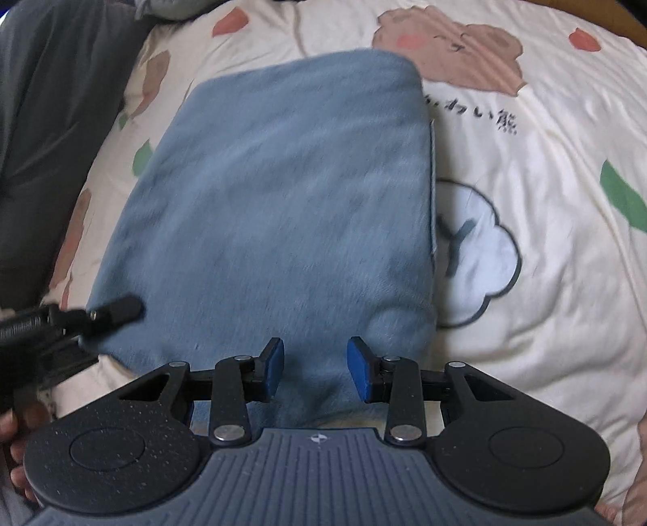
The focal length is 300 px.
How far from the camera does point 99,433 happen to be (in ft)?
0.15

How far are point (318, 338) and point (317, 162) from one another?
115mm

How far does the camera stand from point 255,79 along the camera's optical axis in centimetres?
22.6

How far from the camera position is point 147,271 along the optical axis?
8.01 inches

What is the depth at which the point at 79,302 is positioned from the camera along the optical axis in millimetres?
344

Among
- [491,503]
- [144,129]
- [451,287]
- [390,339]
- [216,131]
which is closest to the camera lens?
[491,503]

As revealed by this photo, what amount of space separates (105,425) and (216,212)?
0.573 ft

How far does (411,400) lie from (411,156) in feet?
0.53

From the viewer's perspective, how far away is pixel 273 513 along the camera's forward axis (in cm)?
3.7

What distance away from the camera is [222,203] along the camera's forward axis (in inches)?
7.95

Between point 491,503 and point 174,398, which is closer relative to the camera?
point 491,503

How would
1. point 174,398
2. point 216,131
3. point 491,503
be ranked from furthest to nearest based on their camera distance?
1. point 216,131
2. point 174,398
3. point 491,503

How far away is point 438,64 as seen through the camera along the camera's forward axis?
24.5 cm

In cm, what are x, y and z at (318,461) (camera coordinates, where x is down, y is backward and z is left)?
(3.5, -5.0, 0.1)

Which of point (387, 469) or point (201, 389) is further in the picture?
point (201, 389)

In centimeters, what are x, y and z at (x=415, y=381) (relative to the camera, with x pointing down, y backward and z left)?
(3.0, -7.9, -2.6)

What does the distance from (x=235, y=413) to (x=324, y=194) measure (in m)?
0.15

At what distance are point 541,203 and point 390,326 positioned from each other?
15.7cm

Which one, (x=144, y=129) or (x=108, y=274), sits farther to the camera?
(x=144, y=129)

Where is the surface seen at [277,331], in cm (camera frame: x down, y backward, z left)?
(3.0, -15.9, 2.6)

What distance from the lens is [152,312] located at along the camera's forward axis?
18.2 centimetres

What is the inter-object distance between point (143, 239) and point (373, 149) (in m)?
0.19

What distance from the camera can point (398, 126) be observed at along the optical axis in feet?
0.61
